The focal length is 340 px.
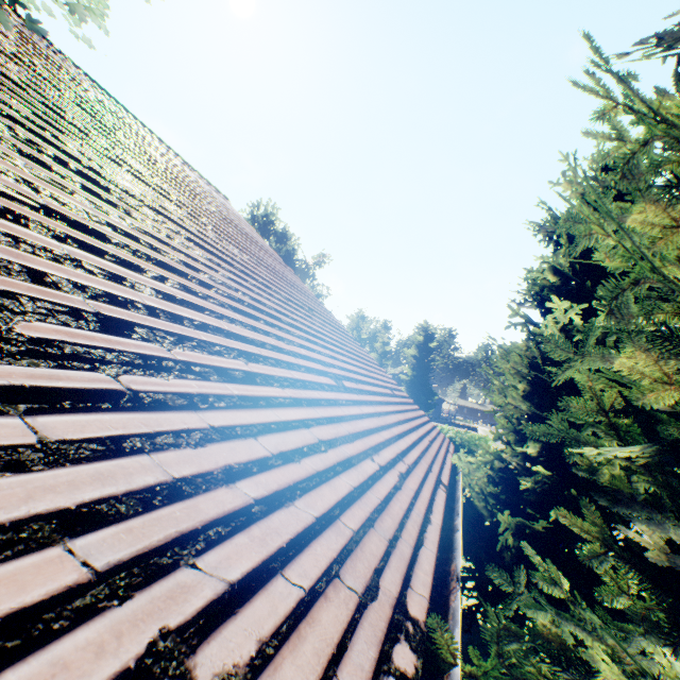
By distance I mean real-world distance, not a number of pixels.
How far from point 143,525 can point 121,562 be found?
119mm

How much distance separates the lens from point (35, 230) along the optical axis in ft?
5.04

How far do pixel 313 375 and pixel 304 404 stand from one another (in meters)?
0.77

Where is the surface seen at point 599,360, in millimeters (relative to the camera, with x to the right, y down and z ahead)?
(1199, 96, 1569)

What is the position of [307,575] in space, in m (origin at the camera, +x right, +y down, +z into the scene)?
(-0.13, 0.97, 1.40)

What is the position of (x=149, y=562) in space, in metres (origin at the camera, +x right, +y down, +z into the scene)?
(-0.53, 0.62, 0.94)

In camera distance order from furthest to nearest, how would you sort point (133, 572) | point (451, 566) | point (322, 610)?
point (451, 566), point (322, 610), point (133, 572)

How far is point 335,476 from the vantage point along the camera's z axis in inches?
88.4

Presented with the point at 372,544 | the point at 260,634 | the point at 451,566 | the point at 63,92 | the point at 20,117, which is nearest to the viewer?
the point at 260,634

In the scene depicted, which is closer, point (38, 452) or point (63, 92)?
point (38, 452)

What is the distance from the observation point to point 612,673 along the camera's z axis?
63.7 inches

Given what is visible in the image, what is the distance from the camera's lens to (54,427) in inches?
39.0

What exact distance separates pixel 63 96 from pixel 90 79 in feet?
6.34

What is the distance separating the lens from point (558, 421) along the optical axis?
2342mm

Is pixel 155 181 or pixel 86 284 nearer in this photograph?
pixel 86 284

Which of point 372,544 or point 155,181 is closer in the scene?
point 372,544

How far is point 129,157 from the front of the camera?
3537 millimetres

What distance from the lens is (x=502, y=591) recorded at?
5840 millimetres

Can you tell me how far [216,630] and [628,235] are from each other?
5.99 feet

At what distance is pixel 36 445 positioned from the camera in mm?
918

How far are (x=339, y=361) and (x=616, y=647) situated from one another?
3.74 meters

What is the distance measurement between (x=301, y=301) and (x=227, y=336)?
3.58m

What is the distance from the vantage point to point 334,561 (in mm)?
1609
